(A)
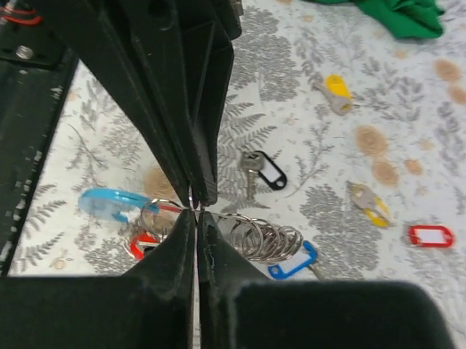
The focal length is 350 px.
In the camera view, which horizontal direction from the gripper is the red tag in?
right
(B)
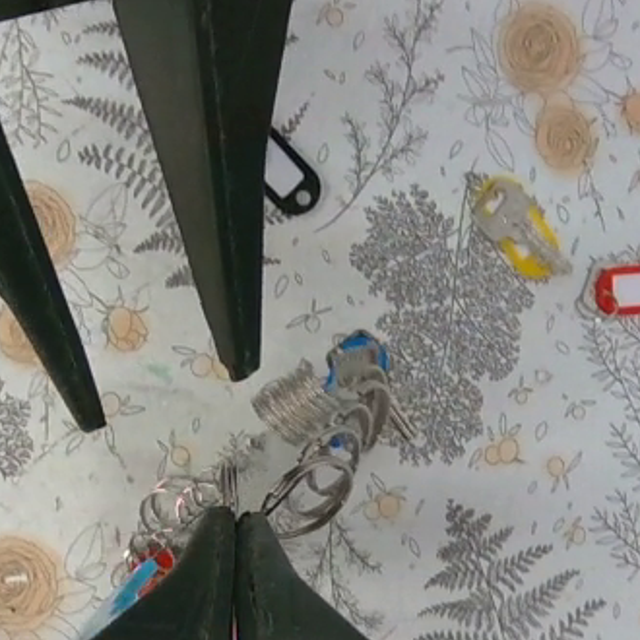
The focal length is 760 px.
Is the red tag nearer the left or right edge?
right
